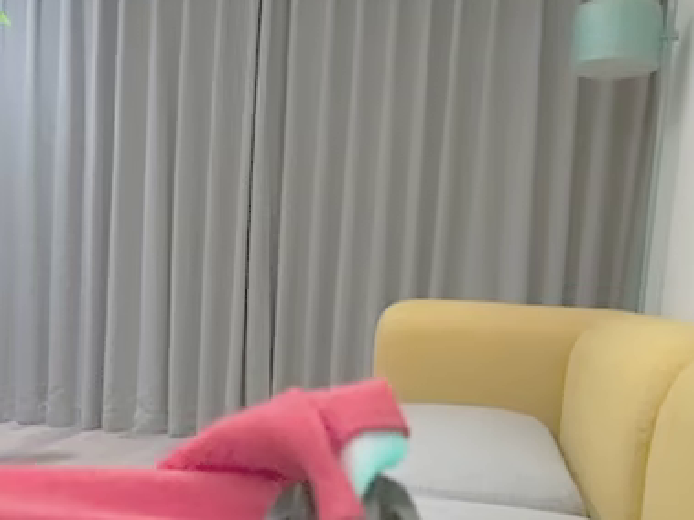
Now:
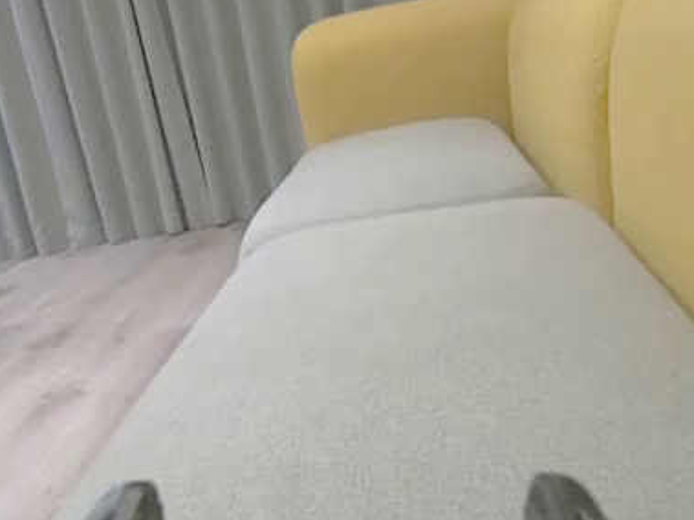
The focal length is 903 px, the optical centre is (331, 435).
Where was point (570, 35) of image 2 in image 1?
[625, 382]
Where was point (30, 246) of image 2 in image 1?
[96, 419]
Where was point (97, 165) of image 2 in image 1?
[178, 365]
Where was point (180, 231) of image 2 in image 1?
hidden
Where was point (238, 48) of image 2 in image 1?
[330, 299]
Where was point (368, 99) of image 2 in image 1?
[436, 375]
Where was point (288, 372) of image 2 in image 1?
out of view
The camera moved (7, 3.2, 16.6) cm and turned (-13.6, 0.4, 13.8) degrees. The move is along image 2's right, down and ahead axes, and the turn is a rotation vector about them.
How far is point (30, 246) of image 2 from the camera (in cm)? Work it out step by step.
In image 1: (96, 419)
Lens distortion: small
Corrected for the turn = (96, 419) rotated by (13.6, -0.4, -13.8) degrees = (60, 262)
Shift in x = 60 - 30 = 30 px
Pixels from centre = 60 - 331 = -271 px
Depth = (focal length * move right - pixels from centre * move ahead) / shift = (903 * 7 - (-271) * 16.6) / 30 = (6321 - (-4498.6)) / 30 = 10819.6 / 30 = 360.7 cm
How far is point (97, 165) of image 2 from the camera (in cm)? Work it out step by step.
In image 1: (178, 365)
Lens distortion: small
Corrected for the turn = (178, 365) rotated by (13.6, -0.4, -13.8) degrees = (125, 185)
Shift in x = 125 - 97 = 28 px
Pixels from centre = 125 - 331 = -206 px
Depth = (focal length * move right - pixels from centre * move ahead) / shift = (903 * 7 - (-206) * 16.6) / 28 = (6321 - (-3419.6)) / 28 = 9740.6 / 28 = 347.9 cm
